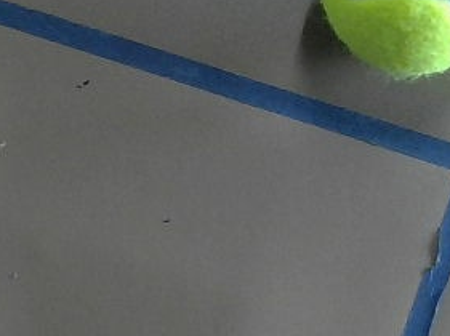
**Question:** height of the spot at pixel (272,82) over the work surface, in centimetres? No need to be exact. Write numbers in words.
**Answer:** zero centimetres

